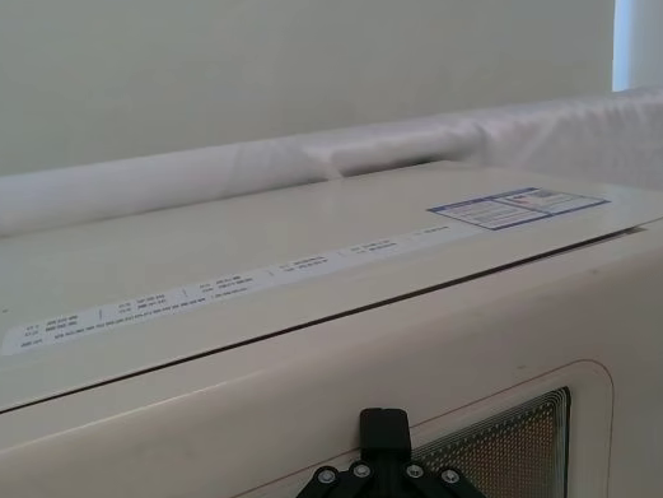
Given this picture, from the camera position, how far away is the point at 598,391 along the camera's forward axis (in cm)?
22.7

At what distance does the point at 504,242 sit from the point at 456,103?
466 mm

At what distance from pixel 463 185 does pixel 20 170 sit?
383 mm

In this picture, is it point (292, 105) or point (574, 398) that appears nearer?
point (574, 398)

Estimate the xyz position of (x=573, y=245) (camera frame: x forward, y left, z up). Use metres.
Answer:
(0.235, -0.115, 0.002)

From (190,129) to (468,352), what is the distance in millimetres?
412

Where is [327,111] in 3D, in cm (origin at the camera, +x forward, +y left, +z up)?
(57.9, 0.4, 15.8)

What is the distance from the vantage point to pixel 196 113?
0.513 m

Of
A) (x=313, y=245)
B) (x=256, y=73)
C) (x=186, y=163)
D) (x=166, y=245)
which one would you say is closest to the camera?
(x=313, y=245)

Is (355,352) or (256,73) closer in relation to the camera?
(355,352)

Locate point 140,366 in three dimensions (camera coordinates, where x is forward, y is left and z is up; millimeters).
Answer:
(172, 64, -39)

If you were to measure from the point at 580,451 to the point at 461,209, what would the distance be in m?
0.149

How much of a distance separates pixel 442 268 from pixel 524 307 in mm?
41

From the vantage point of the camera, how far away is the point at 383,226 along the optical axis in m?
0.294

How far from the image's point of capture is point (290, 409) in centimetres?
16.0

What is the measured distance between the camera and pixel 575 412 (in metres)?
0.222

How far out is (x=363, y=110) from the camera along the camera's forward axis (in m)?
0.600

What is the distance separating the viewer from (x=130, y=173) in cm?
40.5

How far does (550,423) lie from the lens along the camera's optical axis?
0.215m

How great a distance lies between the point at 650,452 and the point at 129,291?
0.277 m

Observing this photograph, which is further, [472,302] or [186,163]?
[186,163]

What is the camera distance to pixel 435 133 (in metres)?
0.507

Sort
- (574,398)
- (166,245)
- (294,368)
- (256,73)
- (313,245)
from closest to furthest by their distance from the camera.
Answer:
(294,368) < (574,398) < (313,245) < (166,245) < (256,73)
